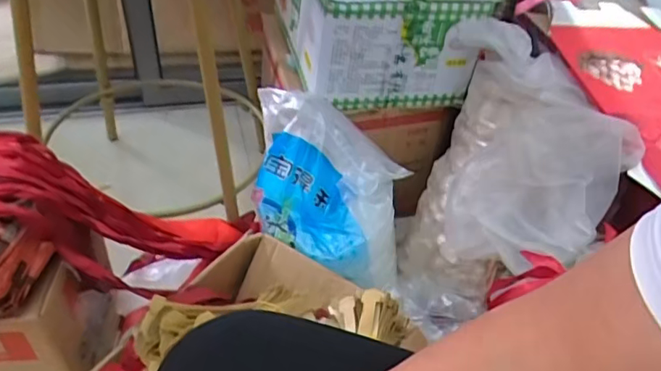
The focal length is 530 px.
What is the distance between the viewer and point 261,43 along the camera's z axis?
1.23 meters

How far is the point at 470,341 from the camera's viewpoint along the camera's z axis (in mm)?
300

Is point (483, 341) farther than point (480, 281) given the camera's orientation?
No

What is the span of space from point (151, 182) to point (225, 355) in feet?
2.84

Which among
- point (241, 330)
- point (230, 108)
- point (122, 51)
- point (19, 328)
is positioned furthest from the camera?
point (122, 51)

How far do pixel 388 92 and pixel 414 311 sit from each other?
14.69 inches

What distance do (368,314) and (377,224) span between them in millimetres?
211

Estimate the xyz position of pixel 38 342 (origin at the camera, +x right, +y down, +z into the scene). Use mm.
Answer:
(-335, 180, 612)

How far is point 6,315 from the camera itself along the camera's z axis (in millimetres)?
555

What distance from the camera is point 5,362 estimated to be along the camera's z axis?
0.63 m

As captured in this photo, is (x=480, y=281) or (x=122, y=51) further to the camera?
(x=122, y=51)

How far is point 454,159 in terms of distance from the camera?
861 mm

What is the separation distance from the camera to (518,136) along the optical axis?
2.392ft

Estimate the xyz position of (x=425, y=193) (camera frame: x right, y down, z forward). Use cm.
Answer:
(16.8, 1.4, 95.0)

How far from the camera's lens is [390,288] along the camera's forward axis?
35.55 inches

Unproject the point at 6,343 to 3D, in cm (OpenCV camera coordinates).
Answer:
(-36.8, 17.9, 60.8)

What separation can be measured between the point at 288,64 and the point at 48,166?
0.58 meters

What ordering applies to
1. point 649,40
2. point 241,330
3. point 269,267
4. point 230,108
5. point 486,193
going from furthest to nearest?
point 230,108 > point 649,40 > point 269,267 > point 486,193 > point 241,330

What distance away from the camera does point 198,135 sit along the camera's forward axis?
132.0cm

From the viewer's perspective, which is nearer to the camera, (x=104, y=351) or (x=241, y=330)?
(x=241, y=330)

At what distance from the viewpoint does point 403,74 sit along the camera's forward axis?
91.3 centimetres

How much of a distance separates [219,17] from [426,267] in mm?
608

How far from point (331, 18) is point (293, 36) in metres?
0.25
